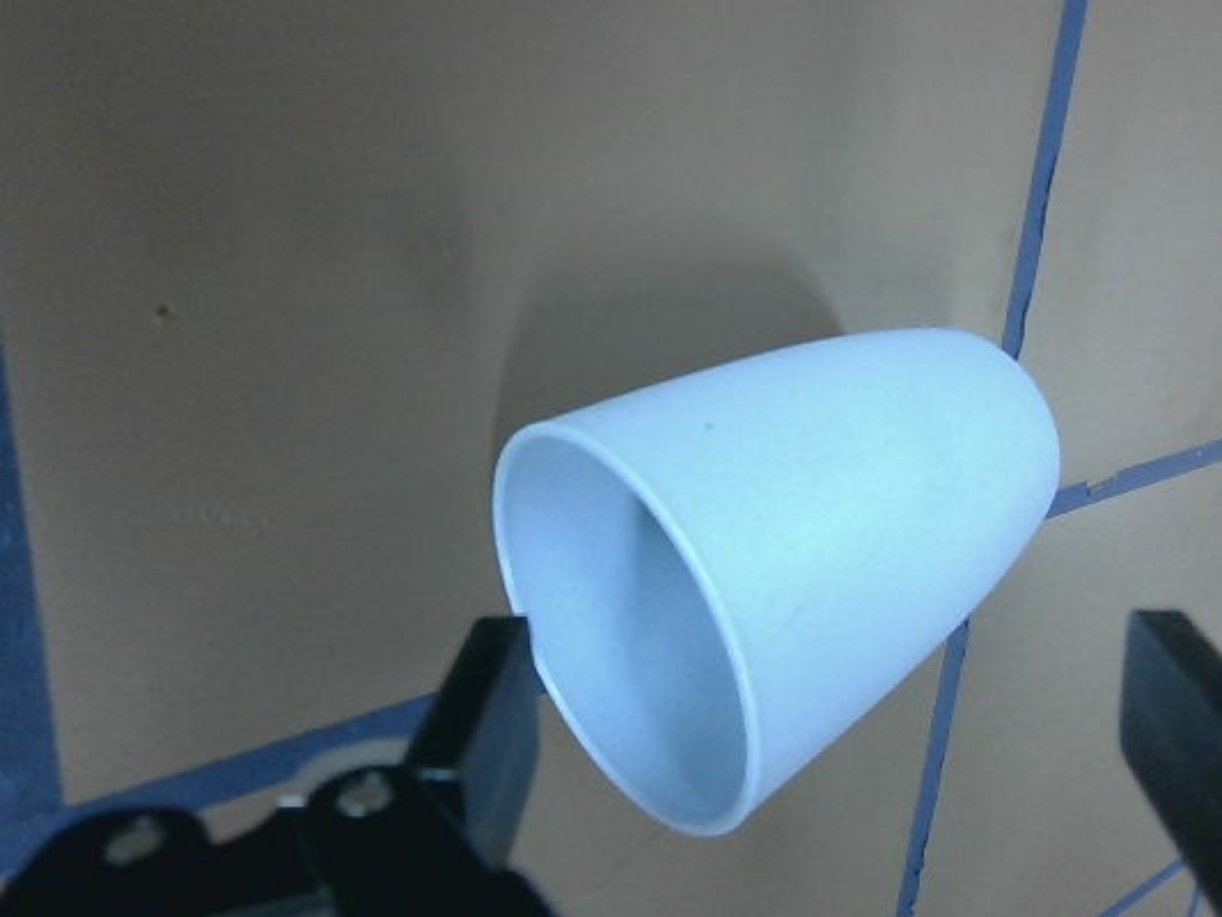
| the cup length estimate | 118mm. |
| the cup breadth | 71mm. |
